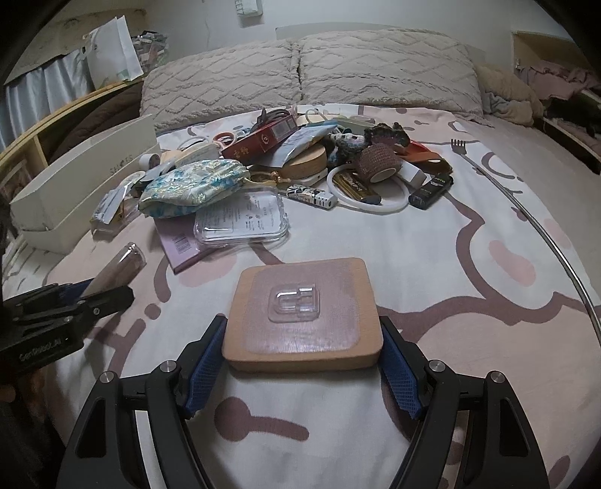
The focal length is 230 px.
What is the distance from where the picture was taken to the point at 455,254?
13.5cm

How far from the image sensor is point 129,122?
0.342 metres

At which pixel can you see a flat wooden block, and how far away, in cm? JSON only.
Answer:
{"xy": [302, 314], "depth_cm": 10.3}

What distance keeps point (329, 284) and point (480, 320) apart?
0.088 m

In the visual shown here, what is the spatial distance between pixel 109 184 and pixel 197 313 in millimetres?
341

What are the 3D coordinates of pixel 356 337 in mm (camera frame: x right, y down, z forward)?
(23, 33, 93)

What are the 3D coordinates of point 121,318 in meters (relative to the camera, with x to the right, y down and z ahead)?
(-0.130, 0.043, 0.125)

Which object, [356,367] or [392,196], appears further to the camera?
[392,196]

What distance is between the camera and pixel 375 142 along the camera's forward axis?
19.5 cm

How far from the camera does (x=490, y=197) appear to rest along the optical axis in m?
0.179

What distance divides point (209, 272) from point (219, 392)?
0.283ft

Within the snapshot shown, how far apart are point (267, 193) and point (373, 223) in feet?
0.318

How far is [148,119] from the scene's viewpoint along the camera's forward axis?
33.2 centimetres

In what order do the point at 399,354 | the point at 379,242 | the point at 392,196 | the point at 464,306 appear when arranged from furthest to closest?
the point at 392,196, the point at 379,242, the point at 464,306, the point at 399,354

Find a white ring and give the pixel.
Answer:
(383, 207)

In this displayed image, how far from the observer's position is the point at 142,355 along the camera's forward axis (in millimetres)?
106

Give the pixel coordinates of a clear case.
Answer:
[242, 220]

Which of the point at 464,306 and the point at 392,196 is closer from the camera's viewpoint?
the point at 464,306

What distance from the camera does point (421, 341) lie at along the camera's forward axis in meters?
0.099

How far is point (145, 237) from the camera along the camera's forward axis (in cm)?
20.2
